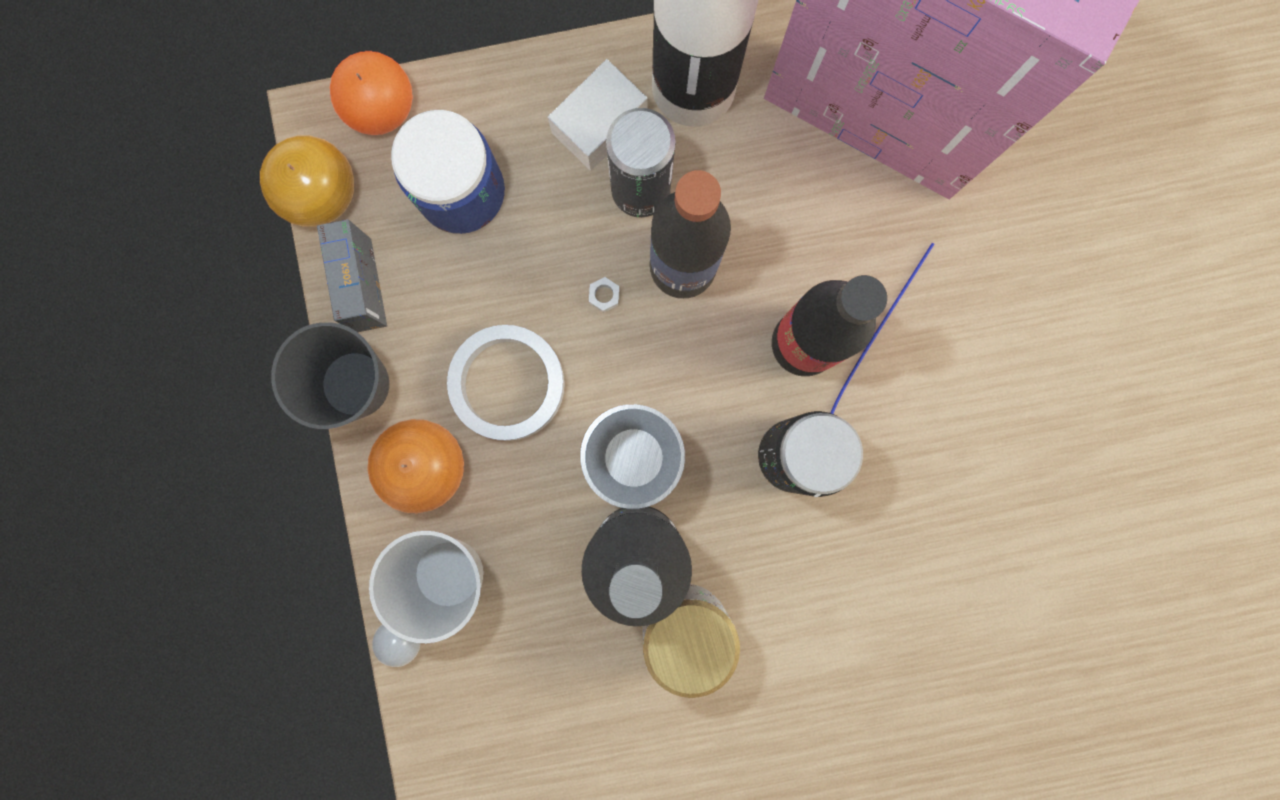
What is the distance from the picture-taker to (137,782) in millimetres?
1518

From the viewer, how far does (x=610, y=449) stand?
0.858 m

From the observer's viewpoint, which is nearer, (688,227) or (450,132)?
(688,227)

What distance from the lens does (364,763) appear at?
152.0cm

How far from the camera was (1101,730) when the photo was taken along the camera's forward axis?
33.26 inches

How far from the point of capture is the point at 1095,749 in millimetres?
844

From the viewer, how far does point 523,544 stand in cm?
85.6

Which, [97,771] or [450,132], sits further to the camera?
[97,771]

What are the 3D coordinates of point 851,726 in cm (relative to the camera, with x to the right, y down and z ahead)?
(18.3, 28.2, 84.5)

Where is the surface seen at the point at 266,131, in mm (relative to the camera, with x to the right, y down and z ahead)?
(-606, -436, 1589)

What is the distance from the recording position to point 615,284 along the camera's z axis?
0.858 meters

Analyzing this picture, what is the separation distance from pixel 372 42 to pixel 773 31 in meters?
0.938

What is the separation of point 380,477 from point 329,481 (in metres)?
0.809

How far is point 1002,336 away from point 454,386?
0.484 m

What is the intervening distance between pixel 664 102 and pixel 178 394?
106.4 cm

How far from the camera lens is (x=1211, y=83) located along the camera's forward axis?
34.82 inches

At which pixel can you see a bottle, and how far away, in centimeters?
(636, 561), 58.2 centimeters

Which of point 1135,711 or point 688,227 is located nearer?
point 688,227
